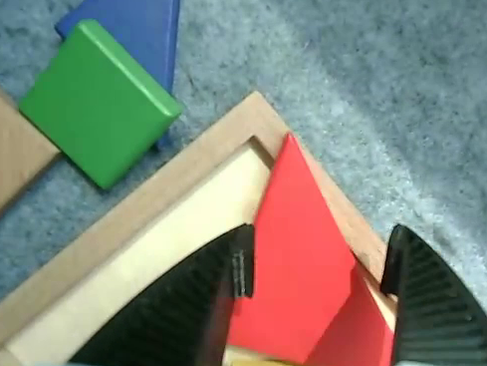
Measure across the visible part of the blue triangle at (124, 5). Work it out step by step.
Actual size: about 2.7 cm
Endpoints: (82, 2), (179, 11)
Size in pixels = sqrt((179 - 82)^2 + (11 - 2)^2) = 97 px
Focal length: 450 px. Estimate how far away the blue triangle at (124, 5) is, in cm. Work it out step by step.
Distance from the camera = focal length * actual size / size in pixels = 450 * 2.7 / 97 = 12.5 cm
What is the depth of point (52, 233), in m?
0.141
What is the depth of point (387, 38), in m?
0.150
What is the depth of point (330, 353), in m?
0.142
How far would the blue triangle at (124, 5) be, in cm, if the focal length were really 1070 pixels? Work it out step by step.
Distance from the camera = focal length * actual size / size in pixels = 1070 * 2.7 / 97 = 29.8 cm
